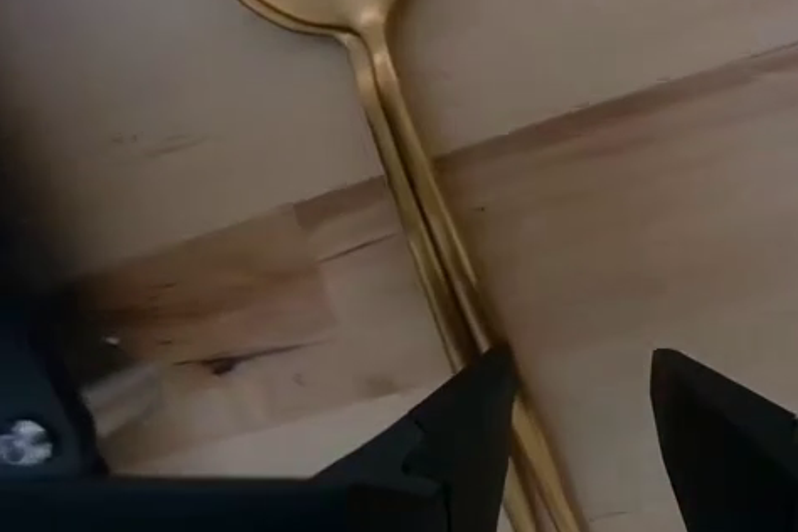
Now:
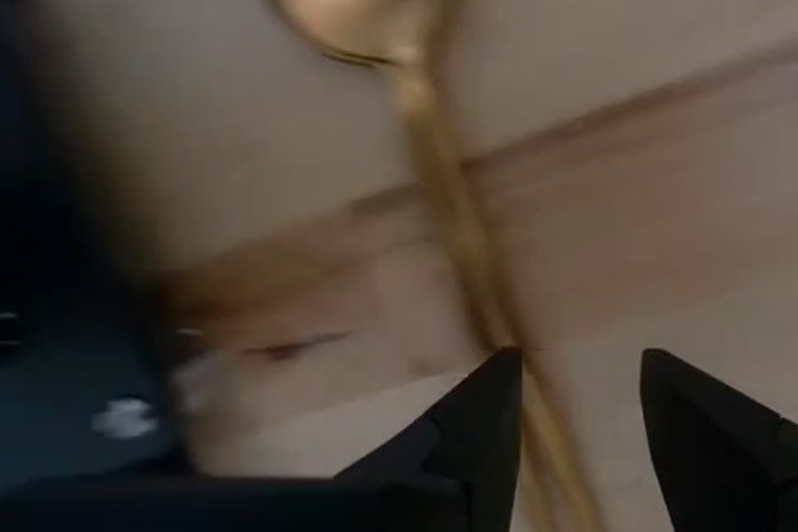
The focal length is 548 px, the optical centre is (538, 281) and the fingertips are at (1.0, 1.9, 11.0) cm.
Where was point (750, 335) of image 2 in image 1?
[740, 352]
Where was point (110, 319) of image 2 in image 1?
[10, 328]
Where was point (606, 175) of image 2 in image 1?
[588, 179]
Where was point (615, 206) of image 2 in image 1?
[597, 211]
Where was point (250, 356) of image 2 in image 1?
[183, 369]
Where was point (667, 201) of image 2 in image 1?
[653, 209]
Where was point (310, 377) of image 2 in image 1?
[252, 394]
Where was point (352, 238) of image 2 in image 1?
[303, 239]
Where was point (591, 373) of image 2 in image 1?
[574, 388]
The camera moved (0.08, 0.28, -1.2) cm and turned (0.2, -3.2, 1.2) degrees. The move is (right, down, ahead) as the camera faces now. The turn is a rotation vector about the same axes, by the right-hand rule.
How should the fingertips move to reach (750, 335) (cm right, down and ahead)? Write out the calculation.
In image 1: (740, 352)
Lens distortion: small
Corrected for the turn = (740, 352) rotated by (-0.2, 3.2, -1.2) degrees = (777, 351)
Disparity in x = 777 - 750 = 27 px
Pixels from centre = 777 - 538 = 239 px
Depth = (focal length * move right - pixels from centre * move ahead) / disparity = (548 * 0.08 - 239 * (-1.2)) / 27 = (43.84 - (-286.8)) / 27 = 330.64 / 27 = 12.2 cm
Right of the camera = (x - centre x) * depth / focal length = (750 - 538) * 12.2 / 548 = 4.7 cm
Down from the camera = (y - centre y) * depth / focal length = (335 - 281) * 12.2 / 548 = 1.2 cm
Offset = (right, down, depth) - fingertips = (4.7, 1.2, 12.2) - (1.0, 1.9, 11.0) = (3.7, -0.7, 1.2) cm
Would closing now pinch that exact spot? no
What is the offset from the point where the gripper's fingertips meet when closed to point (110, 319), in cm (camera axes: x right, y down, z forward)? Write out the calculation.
In image 1: (10, 328)
Lens distortion: small
Corrected for the turn = (10, 328) rotated by (-0.2, 3.2, -1.2) degrees = (67, 338)
Disparity in x = 67 - 110 = -43 px
Pixels from centre = 67 - 538 = -471 px
Depth = (focal length * move right - pixels from centre * move ahead) / disparity = (548 * 0.08 - (-471) * (-1.2)) / (-43) = (43.84 - 565.2) / (-43) = -521.36 / (-43) = 12.1 cm
Right of the camera: about -9.6 cm
Down from the camera: about 0.8 cm
Offset = (right, down, depth) - fingertips = (-9.6, 0.8, 12.1) - (1.0, 1.9, 11.0) = (-10.6, -1.1, 1.1) cm
Would closing now pinch that exact spot? no
